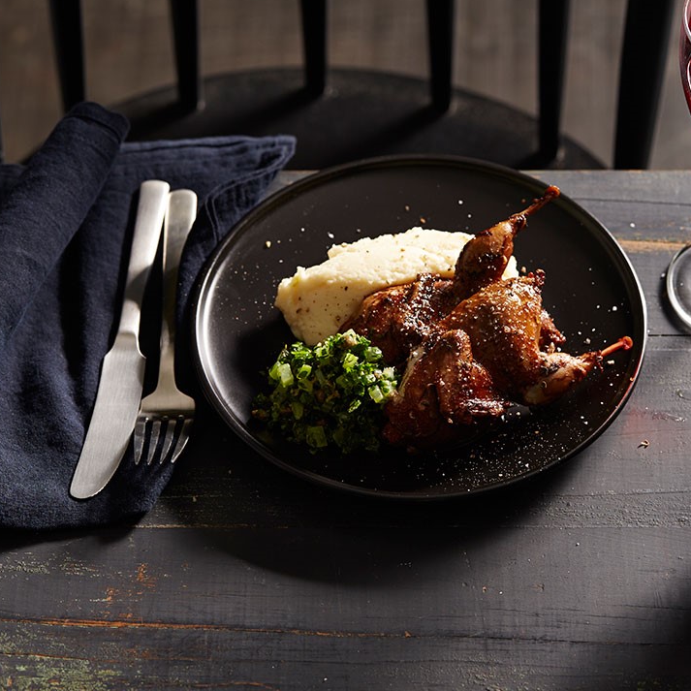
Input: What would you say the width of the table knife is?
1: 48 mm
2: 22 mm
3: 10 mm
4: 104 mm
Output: 2
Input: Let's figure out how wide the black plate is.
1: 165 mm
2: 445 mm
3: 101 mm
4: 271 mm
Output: 4
